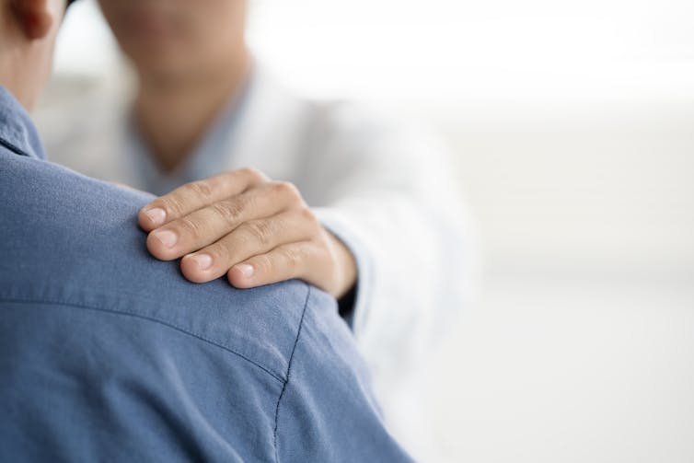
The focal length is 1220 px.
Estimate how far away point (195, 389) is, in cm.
71.4
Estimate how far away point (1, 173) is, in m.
0.736
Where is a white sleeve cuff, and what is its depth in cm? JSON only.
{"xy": [360, 259], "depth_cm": 96.7}
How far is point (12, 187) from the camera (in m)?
0.731
